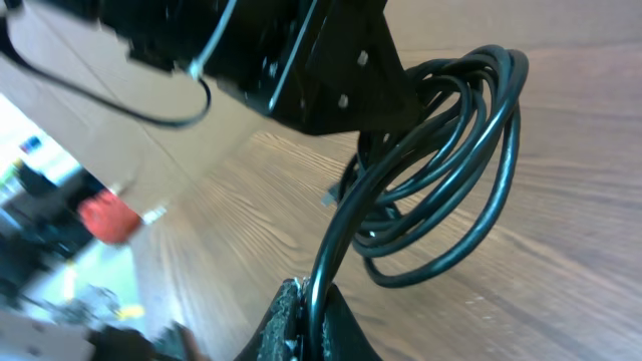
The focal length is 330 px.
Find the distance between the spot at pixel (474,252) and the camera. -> ~0.356 m.
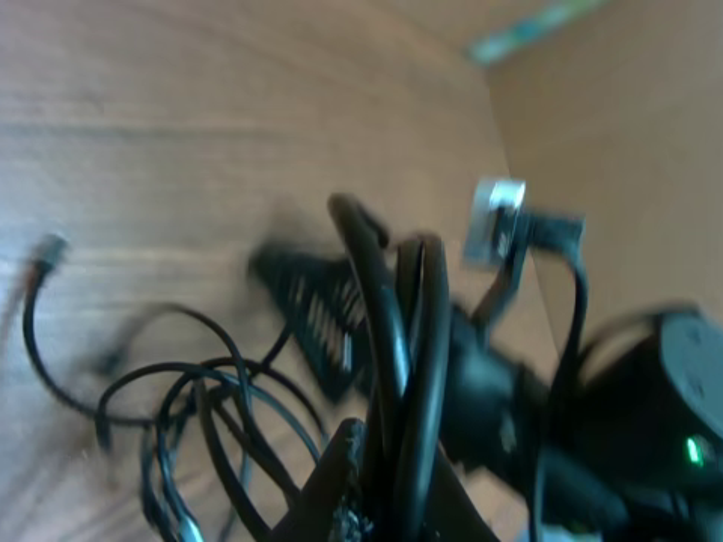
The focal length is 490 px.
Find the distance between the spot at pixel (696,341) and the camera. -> ~0.184 m.
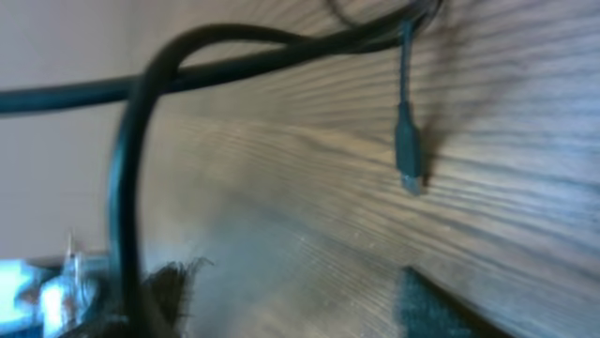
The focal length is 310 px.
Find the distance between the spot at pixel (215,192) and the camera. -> ~0.358 m.
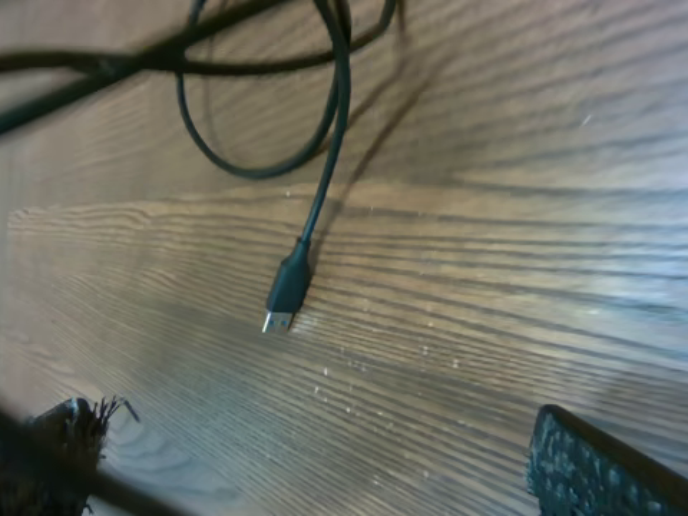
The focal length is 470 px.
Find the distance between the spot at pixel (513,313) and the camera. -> ~0.152 m.
